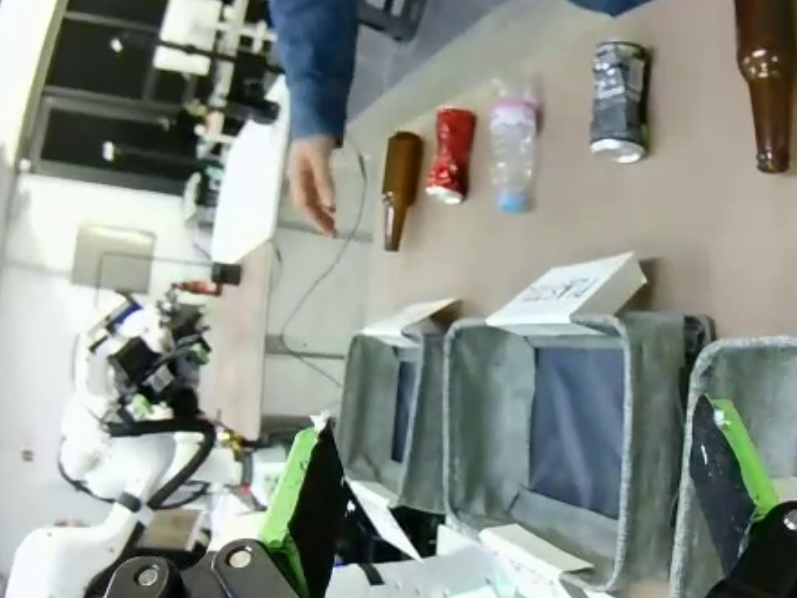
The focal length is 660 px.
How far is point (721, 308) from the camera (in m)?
0.513
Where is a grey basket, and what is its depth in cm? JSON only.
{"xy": [778, 394], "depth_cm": 42.7}
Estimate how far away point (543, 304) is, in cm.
56.1
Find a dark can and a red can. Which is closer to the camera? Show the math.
Dark can: at (618, 102), depth ≈ 59.8 cm
Red can: at (454, 154), depth ≈ 87.1 cm
Comparison: 59.8 < 87.1
Closer: dark can
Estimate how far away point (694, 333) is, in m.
0.510
